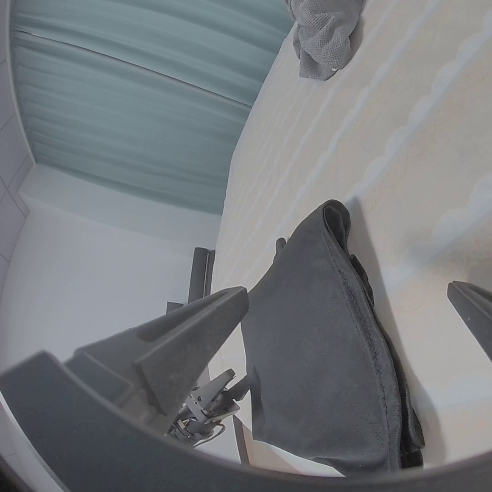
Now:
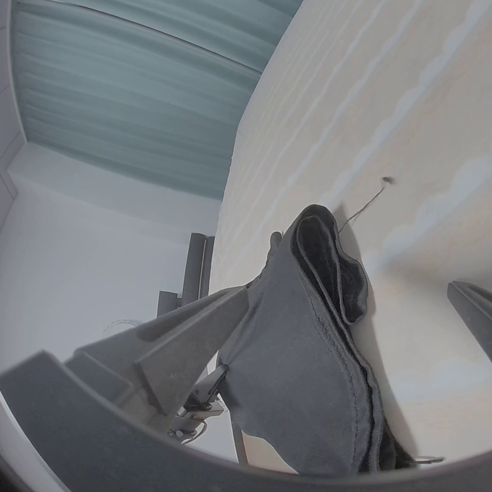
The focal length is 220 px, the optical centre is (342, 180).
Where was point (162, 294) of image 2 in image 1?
[170, 304]
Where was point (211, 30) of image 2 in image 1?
[199, 68]
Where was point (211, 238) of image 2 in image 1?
[212, 251]
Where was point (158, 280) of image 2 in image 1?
[164, 291]
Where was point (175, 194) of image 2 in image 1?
[178, 211]
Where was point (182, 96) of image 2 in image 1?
[178, 127]
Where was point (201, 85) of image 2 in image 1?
[195, 117]
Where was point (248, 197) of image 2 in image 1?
[231, 255]
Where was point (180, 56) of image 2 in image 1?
[173, 92]
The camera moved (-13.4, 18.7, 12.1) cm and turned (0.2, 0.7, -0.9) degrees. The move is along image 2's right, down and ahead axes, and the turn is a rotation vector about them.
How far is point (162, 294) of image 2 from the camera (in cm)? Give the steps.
In image 1: (170, 304)
Lens distortion: too large to triangulate
Depth ~ 146.1 cm
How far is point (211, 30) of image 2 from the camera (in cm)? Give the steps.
In image 1: (199, 68)
Lens distortion: too large to triangulate
Depth ~ 111.0 cm
